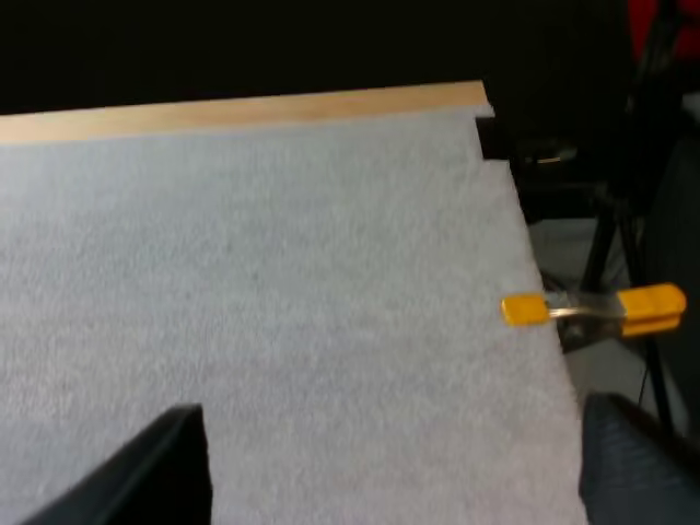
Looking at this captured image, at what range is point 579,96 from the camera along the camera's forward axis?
108.6cm

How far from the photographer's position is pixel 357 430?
45.0 cm

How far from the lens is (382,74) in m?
1.033

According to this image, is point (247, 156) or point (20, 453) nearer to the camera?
point (20, 453)

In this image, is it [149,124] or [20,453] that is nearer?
[20,453]

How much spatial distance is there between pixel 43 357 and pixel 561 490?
1.248ft

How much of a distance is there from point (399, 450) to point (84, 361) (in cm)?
24.3

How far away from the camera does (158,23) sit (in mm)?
1013

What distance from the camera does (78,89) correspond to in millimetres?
1029

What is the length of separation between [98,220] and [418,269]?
286 millimetres

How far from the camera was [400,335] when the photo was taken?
0.497 metres

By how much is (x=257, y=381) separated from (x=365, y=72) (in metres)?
0.676

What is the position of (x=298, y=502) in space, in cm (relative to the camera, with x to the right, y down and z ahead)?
(-3.8, 14.4, 42.0)

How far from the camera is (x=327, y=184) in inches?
23.63

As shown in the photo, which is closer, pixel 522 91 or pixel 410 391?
pixel 410 391

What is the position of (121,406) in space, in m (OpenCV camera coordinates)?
(-0.166, 0.094, 0.472)

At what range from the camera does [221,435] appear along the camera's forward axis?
453 mm
